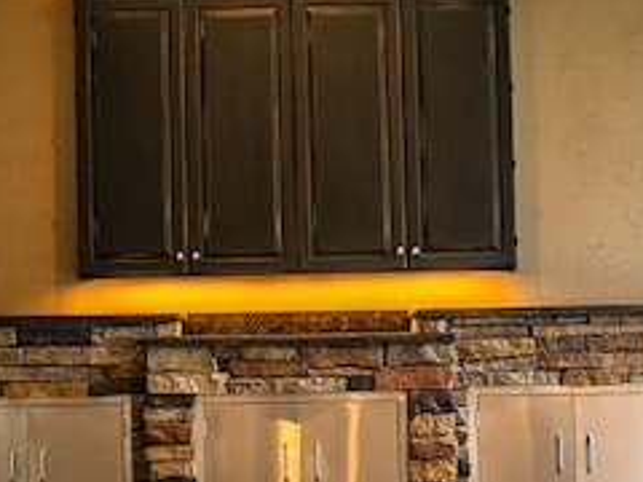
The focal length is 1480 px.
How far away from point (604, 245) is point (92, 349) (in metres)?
2.21

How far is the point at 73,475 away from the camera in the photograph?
5.85 metres

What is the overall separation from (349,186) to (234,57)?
714 millimetres

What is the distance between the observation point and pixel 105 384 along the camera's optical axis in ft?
19.4

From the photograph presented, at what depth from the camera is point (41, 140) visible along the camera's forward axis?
626 cm

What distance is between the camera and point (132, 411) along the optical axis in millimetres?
5883

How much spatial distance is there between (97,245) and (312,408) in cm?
112

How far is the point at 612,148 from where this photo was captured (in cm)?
636

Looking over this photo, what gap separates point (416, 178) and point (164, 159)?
1.04m

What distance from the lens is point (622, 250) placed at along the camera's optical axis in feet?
20.8

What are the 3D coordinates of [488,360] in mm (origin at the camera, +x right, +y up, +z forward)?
(669, -477, 5978)

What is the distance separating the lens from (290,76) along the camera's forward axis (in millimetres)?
6101

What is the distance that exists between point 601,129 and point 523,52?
1.54ft

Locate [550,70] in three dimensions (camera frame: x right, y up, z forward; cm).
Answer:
(98, 73, 637)

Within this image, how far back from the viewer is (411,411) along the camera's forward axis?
5784mm

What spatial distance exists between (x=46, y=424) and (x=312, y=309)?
123 cm

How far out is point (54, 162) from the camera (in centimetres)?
625

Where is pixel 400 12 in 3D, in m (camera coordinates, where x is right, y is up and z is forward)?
(0.33, 0.95, 6.12)
